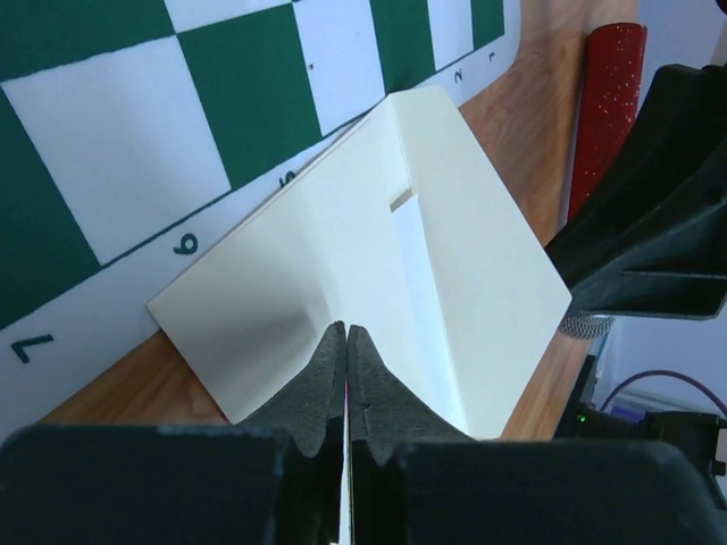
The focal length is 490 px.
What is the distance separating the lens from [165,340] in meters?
0.114

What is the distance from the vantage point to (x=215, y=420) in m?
0.131

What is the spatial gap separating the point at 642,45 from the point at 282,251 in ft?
1.143

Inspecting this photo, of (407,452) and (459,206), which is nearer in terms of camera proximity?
(407,452)

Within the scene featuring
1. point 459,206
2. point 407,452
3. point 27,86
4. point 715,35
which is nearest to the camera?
point 407,452

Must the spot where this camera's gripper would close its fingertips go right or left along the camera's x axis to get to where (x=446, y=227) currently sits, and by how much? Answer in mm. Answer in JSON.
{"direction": "right", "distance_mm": 38}

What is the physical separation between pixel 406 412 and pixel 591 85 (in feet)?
1.186

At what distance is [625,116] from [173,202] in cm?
35.5

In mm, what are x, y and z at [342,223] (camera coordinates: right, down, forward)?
(-7, -16, 159)

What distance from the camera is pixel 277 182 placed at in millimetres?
135

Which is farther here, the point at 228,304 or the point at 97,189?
the point at 228,304

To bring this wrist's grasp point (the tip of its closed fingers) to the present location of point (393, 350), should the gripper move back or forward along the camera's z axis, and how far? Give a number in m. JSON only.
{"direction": "forward", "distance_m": 0.046}

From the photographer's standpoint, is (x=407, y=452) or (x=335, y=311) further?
(x=335, y=311)

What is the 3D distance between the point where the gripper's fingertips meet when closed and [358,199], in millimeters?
46

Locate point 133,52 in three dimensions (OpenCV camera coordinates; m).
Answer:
(-0.046, -0.044, 0.097)

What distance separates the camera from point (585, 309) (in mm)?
234

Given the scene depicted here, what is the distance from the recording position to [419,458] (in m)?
0.035

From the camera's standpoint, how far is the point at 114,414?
0.106 metres

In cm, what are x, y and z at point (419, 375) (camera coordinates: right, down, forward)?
(2.4, 4.5, 21.4)

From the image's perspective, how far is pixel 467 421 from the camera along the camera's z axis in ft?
0.714

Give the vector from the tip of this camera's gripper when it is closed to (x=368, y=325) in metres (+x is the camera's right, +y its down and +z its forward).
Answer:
(0.007, 0.000, 0.031)

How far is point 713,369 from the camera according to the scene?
2.544 feet

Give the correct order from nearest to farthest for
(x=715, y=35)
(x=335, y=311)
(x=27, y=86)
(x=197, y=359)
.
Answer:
(x=27, y=86) < (x=197, y=359) < (x=335, y=311) < (x=715, y=35)

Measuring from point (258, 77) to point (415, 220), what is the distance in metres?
0.087

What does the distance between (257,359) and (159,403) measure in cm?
3.1

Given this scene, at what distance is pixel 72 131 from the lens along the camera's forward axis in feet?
0.294

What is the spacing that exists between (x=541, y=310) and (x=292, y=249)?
0.126 m
